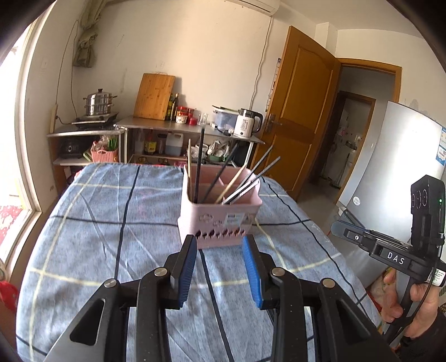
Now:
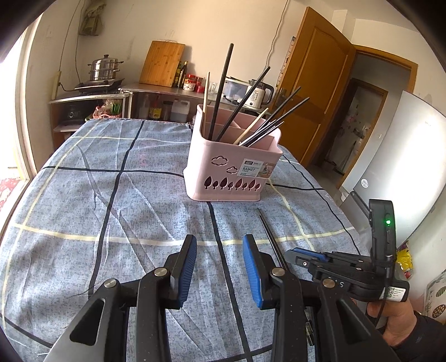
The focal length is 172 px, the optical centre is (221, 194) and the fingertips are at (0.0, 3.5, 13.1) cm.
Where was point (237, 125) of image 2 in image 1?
[221, 181]
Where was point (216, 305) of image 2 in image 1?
[208, 333]
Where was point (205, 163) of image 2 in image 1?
[194, 221]
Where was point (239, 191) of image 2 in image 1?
[226, 238]
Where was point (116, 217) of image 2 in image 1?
[124, 267]
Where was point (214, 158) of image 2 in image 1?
[201, 216]
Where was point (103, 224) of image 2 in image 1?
[114, 273]
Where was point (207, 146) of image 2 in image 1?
[193, 208]
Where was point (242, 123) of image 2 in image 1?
[225, 176]
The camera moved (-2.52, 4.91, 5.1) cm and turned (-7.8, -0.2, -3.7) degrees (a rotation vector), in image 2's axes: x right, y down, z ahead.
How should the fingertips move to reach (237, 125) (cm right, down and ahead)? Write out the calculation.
Same point in image 1: (221, 181)
Lens distortion: too large to triangulate
Estimated depth ~ 29.0 cm
Right of the camera ~ 3.0 cm
Down from the camera ~ -12.5 cm
From the fingertips = (right, down, depth) - fingertips = (3.0, -12.5, 29.0) - (0.0, 3.5, 13.1) = (3.0, -16.0, 15.9) cm
Between the fingers? no
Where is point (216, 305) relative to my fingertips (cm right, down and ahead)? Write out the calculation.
Same point in image 1: (208, 333)
Lens distortion: too large to triangulate
Estimated depth ~ 16.5 cm
Right of the camera ~ -0.5 cm
Down from the camera ~ 12.6 cm
From the fingertips = (right, down, depth) - fingertips = (-0.5, 12.6, 16.5) - (0.0, 3.5, 13.1) = (-0.5, 9.1, 3.4) cm
Between the fingers? no
